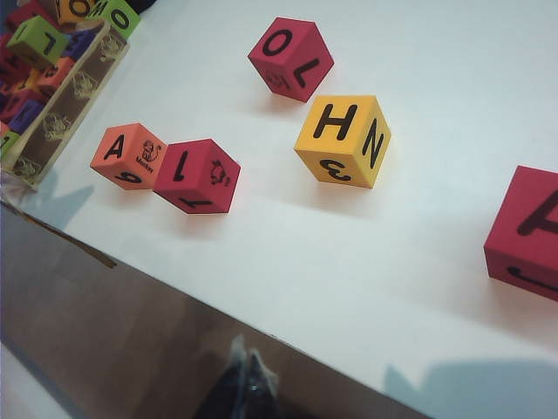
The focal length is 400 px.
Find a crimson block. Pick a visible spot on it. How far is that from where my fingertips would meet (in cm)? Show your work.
Where the fingertips would meet: at (246, 362), depth ≈ 9.6 cm
Crimson block: at (521, 242), depth ≈ 20.1 cm
Ahead = object depth - fingertip depth = 20.1 - 9.6 = 10.5 cm
Right of the fingertips ≈ 12.9 cm
Down from the fingertips ≈ -2.0 cm
Total distance = √(ahead² + right² + down²) = √(10.5² + 12.9² + (-2.0)²) = 16.8 cm
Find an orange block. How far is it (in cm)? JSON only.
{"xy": [128, 156], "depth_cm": 40.2}
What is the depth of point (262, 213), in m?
0.351
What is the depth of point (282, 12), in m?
0.476
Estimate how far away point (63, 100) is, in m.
0.562
